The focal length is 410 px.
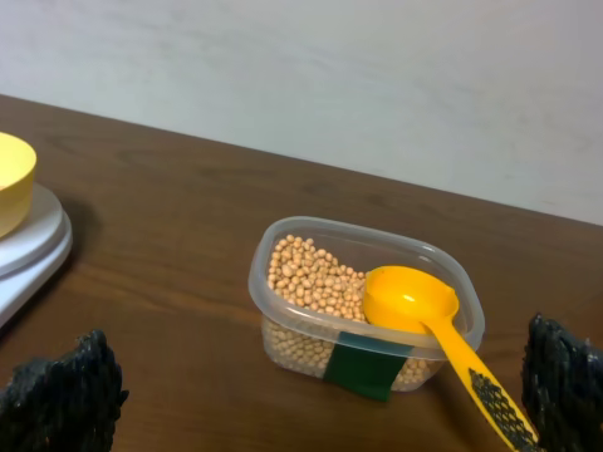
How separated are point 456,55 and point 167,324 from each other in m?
0.48

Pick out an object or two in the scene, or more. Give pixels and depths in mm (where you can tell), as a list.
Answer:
- yellow scoop (412, 301): 286 mm
- clear tub (288, 345)

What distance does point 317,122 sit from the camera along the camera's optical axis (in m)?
0.59

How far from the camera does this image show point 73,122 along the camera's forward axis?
56.7 cm

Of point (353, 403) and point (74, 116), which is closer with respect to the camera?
point (353, 403)

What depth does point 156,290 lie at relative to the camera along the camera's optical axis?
13.08 inches

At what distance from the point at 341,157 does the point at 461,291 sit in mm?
358

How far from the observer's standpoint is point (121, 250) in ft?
1.20

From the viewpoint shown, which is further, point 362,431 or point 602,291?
point 602,291

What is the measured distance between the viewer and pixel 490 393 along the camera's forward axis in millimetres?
208

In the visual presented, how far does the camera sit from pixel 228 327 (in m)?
0.32

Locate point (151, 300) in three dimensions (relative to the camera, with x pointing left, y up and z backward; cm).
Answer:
(11.8, -5.9, -32.3)

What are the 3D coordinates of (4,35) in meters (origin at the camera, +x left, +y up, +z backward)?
(0.400, 0.257, -0.551)

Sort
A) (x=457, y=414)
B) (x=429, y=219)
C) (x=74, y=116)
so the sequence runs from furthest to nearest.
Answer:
(x=74, y=116) → (x=429, y=219) → (x=457, y=414)

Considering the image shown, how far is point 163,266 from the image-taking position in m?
0.36

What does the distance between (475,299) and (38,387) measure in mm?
269

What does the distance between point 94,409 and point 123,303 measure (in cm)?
24.6

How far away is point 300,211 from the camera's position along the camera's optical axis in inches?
19.17
